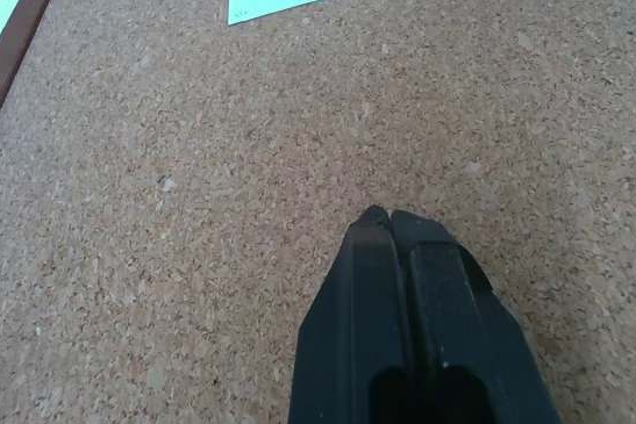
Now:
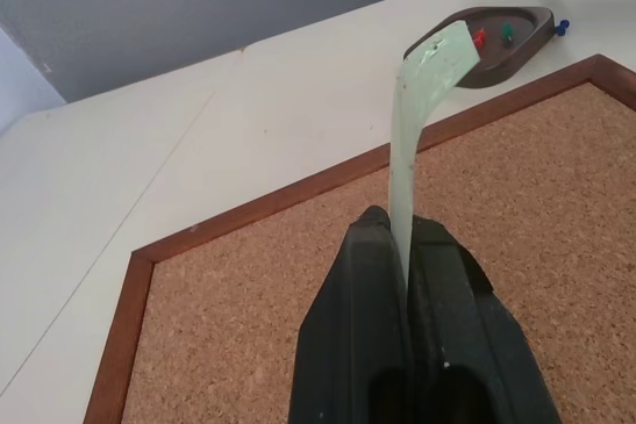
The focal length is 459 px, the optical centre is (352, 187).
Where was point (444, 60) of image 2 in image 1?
moved
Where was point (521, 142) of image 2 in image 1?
out of view
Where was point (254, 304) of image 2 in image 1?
[154, 9]
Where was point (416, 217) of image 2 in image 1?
on the gripper
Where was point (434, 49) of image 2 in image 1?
moved
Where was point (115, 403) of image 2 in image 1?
[2, 88]
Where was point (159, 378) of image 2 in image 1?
[50, 69]
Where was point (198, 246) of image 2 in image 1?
out of view
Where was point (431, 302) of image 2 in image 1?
on the gripper
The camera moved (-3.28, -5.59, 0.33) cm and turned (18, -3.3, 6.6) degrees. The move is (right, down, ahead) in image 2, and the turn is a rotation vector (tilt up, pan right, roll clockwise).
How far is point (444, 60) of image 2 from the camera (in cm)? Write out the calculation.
In image 1: it moved, so can't triangulate
Depth ≈ 8.9 cm
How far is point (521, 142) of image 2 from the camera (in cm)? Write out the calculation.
In image 1: out of view, so can't triangulate
Depth ≈ 22.4 cm
